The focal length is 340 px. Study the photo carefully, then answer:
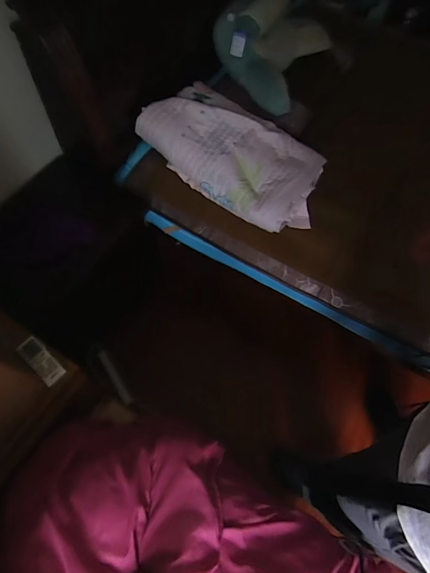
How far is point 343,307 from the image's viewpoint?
1.051 meters

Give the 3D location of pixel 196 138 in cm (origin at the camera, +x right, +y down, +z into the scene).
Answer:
(-6.0, -51.1, 112.7)

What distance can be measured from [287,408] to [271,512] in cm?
73.6

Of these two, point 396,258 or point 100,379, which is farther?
point 100,379

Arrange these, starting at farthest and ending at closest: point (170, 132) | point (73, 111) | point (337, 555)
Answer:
point (170, 132), point (73, 111), point (337, 555)

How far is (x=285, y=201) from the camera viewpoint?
1107 mm

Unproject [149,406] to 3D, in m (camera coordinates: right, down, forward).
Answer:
(-0.239, 0.429, 1.281)

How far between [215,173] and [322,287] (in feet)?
1.682

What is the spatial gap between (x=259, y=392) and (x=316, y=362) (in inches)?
9.72

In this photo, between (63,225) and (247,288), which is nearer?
(63,225)

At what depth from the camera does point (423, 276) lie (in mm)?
1114

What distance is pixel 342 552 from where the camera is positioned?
59.5 centimetres

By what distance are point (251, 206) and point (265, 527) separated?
2.758 ft

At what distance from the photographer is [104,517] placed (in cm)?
53.6

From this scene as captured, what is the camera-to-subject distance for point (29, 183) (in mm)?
1114

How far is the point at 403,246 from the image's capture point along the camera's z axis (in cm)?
111.5

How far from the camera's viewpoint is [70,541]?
20.31 inches

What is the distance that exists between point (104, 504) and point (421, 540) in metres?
0.440

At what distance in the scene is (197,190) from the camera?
1.206 metres

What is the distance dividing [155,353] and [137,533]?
83.2 centimetres

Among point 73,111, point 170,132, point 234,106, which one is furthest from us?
point 234,106

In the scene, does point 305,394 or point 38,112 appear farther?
point 305,394

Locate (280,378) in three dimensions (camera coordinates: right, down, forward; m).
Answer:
(0.254, 0.342, 1.348)
